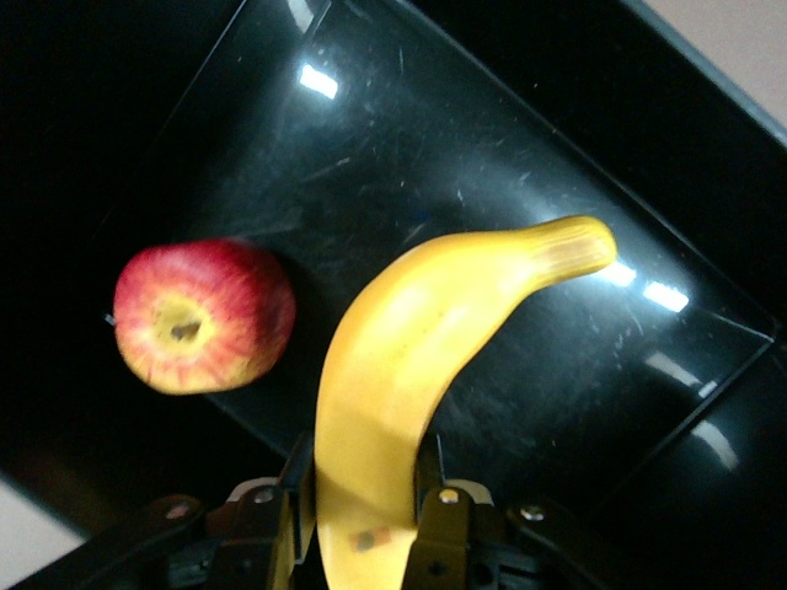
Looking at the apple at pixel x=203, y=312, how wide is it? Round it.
roughly 7 cm
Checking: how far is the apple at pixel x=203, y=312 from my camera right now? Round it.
The apple at pixel x=203, y=312 sits about 18 cm away.
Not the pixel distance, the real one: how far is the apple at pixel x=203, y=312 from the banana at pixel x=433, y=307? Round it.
It comes to 10 cm.
